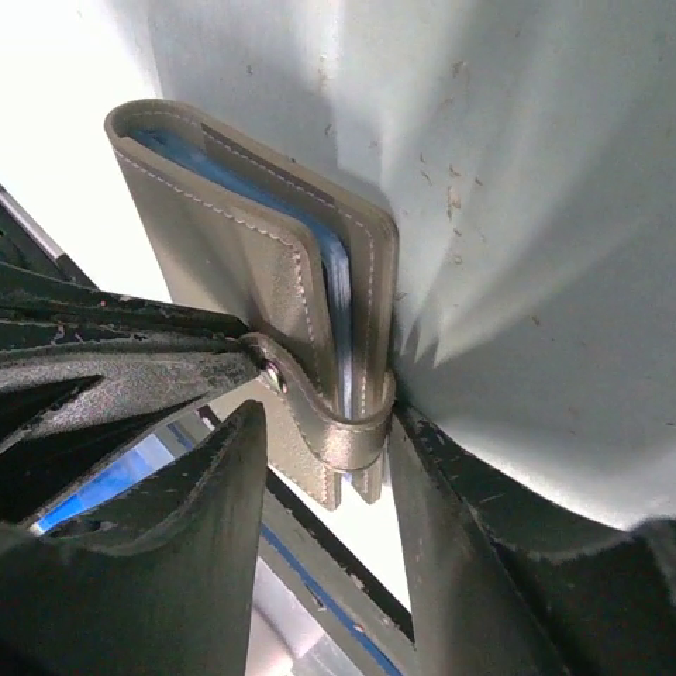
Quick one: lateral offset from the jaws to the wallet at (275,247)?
left 1.0 cm

